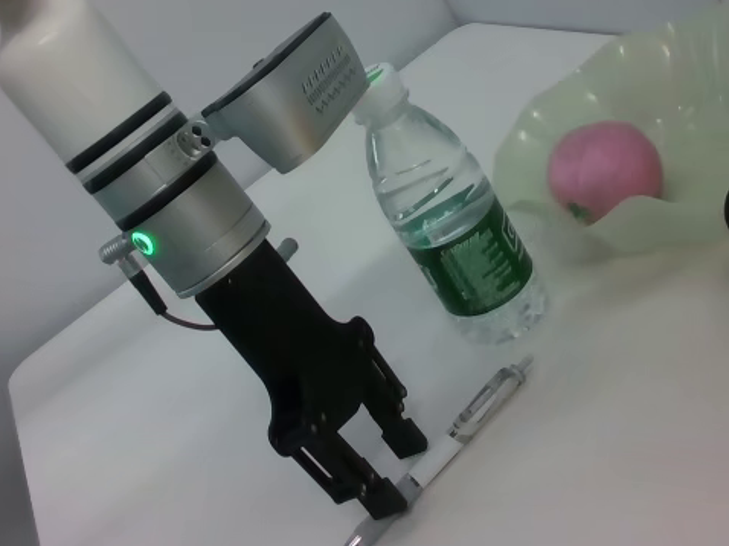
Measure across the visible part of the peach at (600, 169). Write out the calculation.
Actual size ≈ 6.6 cm
Edge pixels: (549, 188), (655, 149)
Size in pixels = sqrt((655 - 549)^2 + (188 - 149)^2) = 113 px
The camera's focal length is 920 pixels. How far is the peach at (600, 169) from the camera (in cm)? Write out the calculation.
Depth = focal length * actual size / size in pixels = 920 * 6.6 / 113 = 53.7 cm
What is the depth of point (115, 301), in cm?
90.7
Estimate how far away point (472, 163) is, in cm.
51.5
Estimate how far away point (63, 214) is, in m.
0.91
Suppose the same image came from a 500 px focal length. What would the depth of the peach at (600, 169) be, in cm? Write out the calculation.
Depth = focal length * actual size / size in pixels = 500 * 6.6 / 113 = 29.2 cm
